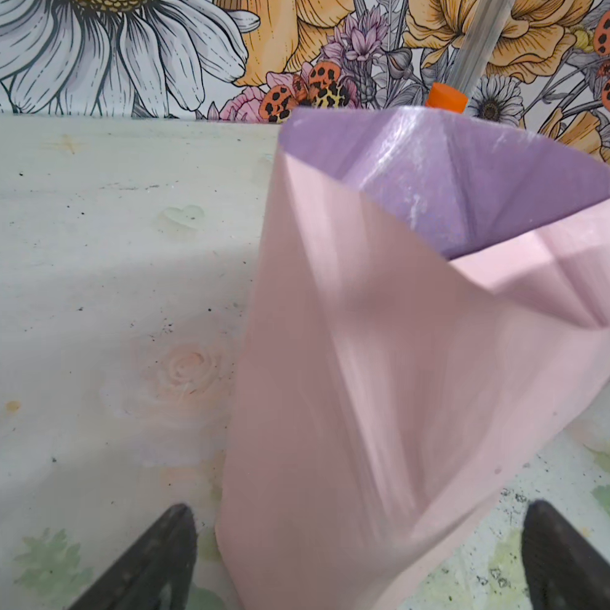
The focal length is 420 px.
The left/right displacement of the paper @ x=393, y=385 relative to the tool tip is 0.8 cm right.
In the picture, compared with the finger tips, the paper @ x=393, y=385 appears higher.
